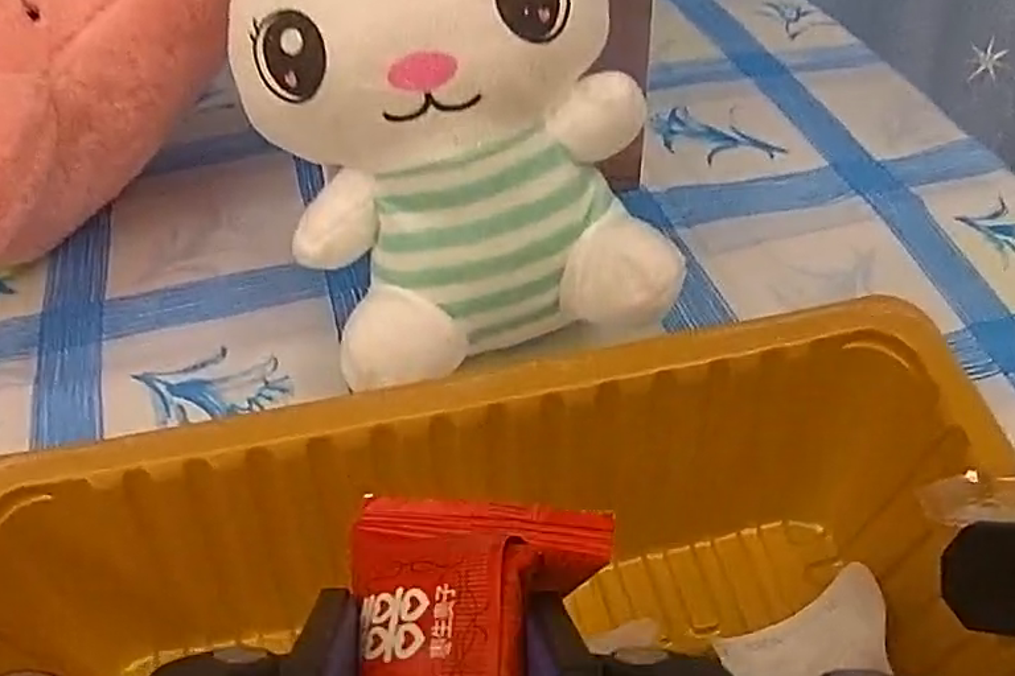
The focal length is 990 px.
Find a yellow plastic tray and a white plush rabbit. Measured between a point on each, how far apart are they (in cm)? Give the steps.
Yellow plastic tray: at (443, 437), depth ≈ 24.6 cm
White plush rabbit: at (456, 120), depth ≈ 28.9 cm
Gap across the image ≈ 9.2 cm
Depth gap = 28.9 - 24.6 = 4.3 cm
Total distance = √(gap across the image² + depth gap²) = √(9.2² + 4.3²) = 10.2 cm
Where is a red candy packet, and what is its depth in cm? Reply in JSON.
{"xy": [456, 662], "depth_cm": 14.0}
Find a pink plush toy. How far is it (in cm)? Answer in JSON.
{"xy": [33, 67], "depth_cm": 33.6}
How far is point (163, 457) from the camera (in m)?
0.235
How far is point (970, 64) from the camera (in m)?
0.600
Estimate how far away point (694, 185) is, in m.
0.421
